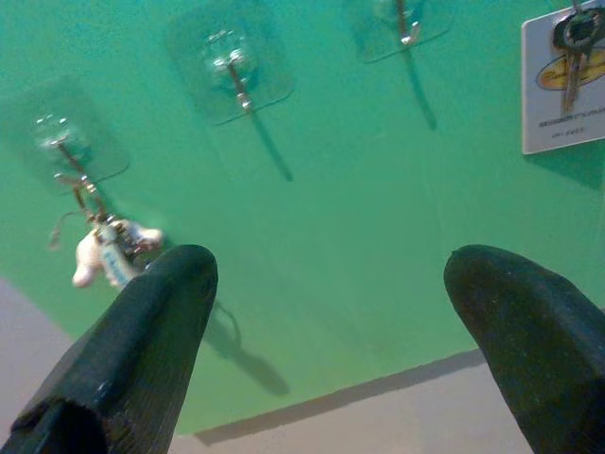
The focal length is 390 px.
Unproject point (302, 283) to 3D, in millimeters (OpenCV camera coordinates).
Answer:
(-3, 38, 276)

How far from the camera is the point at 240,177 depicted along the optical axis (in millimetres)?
216

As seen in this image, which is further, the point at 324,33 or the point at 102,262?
the point at 102,262

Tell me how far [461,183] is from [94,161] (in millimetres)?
211

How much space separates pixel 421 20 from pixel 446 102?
45 mm

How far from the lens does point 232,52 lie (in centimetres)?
17.8

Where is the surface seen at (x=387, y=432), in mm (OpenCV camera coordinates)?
(98, 246, 465)

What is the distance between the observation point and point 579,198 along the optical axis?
0.838 feet

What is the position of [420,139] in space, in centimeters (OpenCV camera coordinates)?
(6.4, -5.1, 21.6)

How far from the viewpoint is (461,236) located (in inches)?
10.49

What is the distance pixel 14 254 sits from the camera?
0.749 feet

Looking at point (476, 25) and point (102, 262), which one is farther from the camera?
point (102, 262)

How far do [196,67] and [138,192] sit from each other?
0.08 m

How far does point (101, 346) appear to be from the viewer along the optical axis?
6.0 cm

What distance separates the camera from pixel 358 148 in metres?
0.21

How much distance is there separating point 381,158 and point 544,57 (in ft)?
0.31

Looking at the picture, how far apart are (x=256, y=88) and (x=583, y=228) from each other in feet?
0.81

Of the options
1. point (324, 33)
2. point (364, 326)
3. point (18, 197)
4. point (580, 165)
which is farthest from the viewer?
point (364, 326)

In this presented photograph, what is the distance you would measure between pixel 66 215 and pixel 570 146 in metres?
0.30

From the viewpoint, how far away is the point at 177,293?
2.97 inches

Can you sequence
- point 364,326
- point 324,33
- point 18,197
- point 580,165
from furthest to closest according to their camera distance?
point 364,326 → point 580,165 → point 18,197 → point 324,33

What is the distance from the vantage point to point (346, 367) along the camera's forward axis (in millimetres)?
353

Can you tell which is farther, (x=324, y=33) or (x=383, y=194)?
(x=383, y=194)
